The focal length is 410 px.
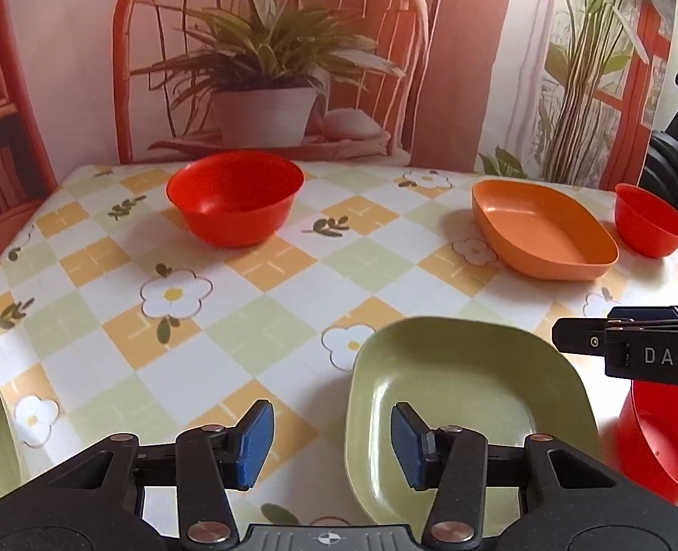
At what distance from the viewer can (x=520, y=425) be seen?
219 mm

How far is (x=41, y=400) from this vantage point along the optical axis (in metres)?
0.214

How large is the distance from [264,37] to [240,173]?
0.727ft

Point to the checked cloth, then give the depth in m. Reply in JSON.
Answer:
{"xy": [250, 337], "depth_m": 0.275}

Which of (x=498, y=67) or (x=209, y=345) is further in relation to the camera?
(x=498, y=67)

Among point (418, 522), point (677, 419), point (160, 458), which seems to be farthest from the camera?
point (677, 419)

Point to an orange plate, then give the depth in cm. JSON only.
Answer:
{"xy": [546, 229], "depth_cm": 41.1}

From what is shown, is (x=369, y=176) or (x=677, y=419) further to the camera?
(x=369, y=176)

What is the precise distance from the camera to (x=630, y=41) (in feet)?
1.657

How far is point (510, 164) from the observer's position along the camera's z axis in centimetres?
65.0

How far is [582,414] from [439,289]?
15.7 centimetres

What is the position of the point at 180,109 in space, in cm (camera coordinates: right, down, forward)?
(-21.2, -22.9, 50.2)

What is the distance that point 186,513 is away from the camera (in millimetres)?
59

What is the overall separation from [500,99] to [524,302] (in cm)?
40.6

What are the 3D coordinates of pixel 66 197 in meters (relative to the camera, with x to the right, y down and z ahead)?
(-0.327, -0.101, 0.416)

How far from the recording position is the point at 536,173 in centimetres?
66.9

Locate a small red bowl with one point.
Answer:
[651,221]

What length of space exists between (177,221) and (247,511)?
282 mm

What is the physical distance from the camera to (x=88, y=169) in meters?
0.483

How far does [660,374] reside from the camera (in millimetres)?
130
